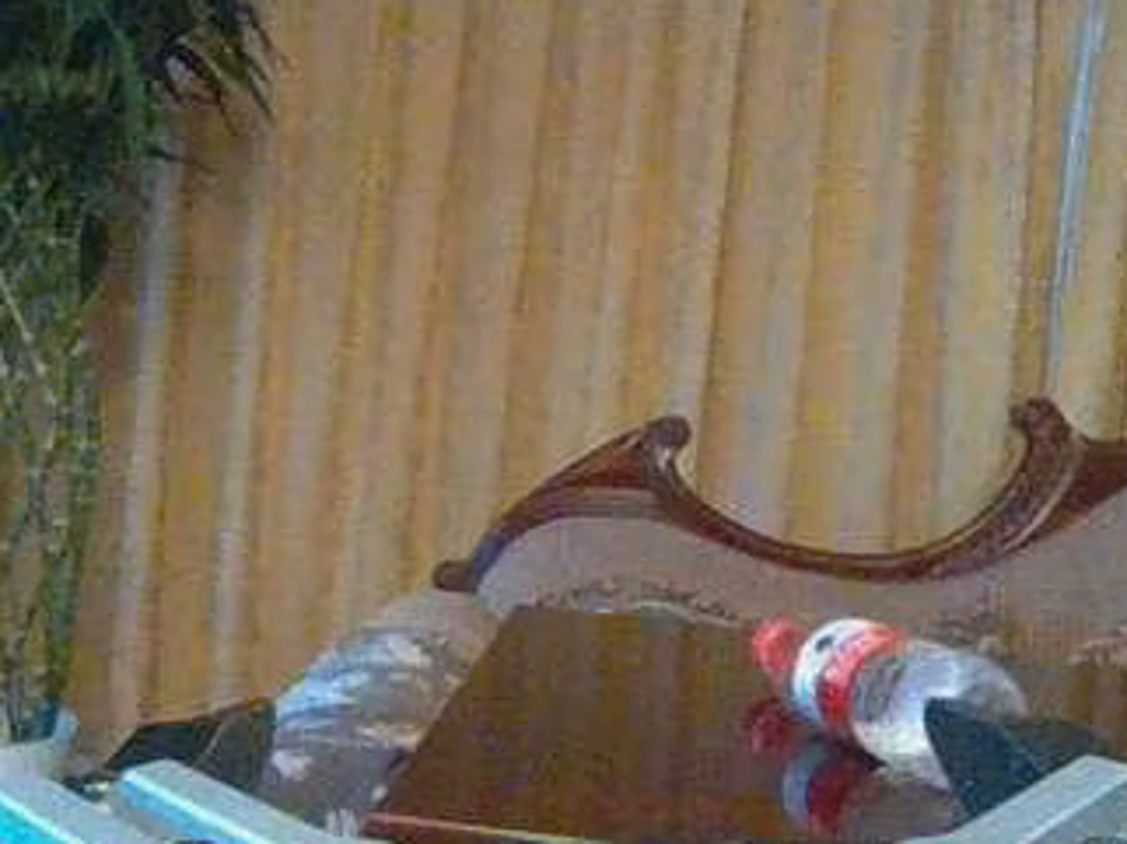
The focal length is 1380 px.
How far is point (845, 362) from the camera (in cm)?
259.6
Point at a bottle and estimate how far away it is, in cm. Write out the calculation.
Pixel: (859, 677)
Endpoints: (865, 750), (901, 632)
Span in pixels = √((901 − 865)² + (750 − 632)²) = 123 px
Real span ≈ 5.9 cm
Distance from the camera = focal length × real span / span in pixels = 1380 × 5.9 / 123 = 66.2 cm
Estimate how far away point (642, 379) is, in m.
2.628
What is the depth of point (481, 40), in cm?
263.1
